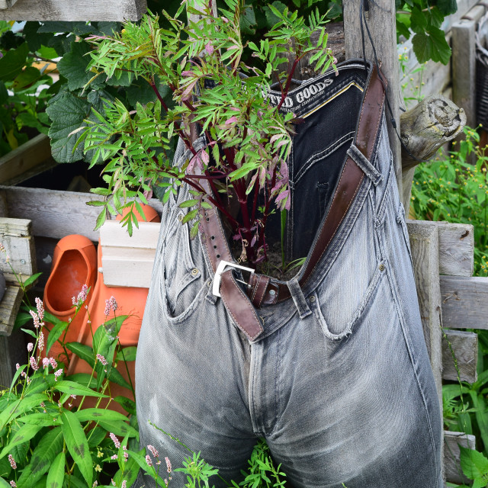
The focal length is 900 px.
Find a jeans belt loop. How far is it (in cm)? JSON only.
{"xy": [299, 298], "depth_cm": 134.7}
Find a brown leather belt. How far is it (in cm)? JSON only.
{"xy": [322, 240], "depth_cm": 136.4}
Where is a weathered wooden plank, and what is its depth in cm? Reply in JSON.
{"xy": [428, 291], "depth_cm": 159.4}
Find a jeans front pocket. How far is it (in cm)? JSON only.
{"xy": [182, 270], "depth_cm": 144.4}
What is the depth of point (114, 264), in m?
1.742
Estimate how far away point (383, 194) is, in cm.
140.6
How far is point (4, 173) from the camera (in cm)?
201.5
